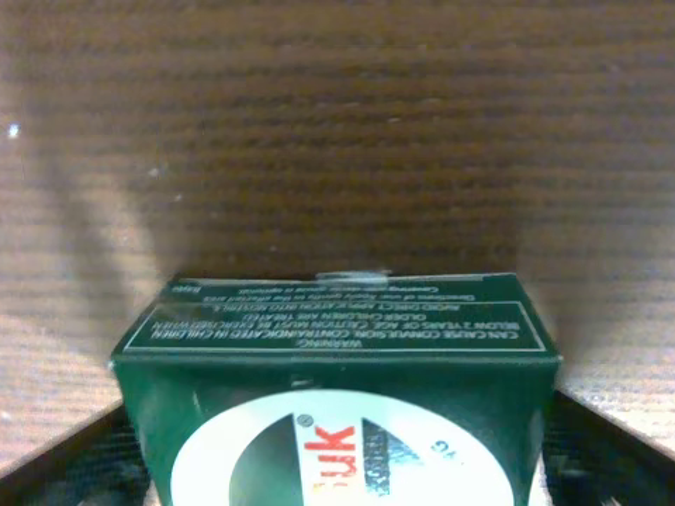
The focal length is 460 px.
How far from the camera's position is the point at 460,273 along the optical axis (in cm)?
8.0

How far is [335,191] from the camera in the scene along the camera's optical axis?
7.4 centimetres

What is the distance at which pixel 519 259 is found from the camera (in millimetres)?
77

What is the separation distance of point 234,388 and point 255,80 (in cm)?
4.4

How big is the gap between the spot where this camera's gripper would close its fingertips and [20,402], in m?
0.071

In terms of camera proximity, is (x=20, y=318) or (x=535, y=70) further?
(x=20, y=318)

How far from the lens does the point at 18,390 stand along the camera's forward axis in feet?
0.329

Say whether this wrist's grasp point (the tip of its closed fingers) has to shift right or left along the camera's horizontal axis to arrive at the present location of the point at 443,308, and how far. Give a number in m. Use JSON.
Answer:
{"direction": "right", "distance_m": 0.017}

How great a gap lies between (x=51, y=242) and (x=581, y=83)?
9.0 cm

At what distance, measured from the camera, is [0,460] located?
113 mm

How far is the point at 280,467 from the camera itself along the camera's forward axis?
0.068 meters

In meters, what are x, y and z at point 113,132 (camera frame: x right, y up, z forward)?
(-0.035, 0.019, 0.071)

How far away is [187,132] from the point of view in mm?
71

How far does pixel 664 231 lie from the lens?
73 millimetres

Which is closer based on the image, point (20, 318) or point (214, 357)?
point (214, 357)

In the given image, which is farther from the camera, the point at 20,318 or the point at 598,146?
the point at 20,318

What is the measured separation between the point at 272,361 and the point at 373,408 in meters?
0.015

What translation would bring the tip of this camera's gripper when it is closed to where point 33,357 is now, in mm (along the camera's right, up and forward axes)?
(-63, 12, 0)

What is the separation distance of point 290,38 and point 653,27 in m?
0.049

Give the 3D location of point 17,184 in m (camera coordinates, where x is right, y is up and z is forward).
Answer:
(-0.054, 0.012, 0.077)

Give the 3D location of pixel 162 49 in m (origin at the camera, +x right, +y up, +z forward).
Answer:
(-0.025, 0.029, 0.065)

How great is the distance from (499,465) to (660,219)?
0.047 metres

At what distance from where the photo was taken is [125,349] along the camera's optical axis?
0.065 meters
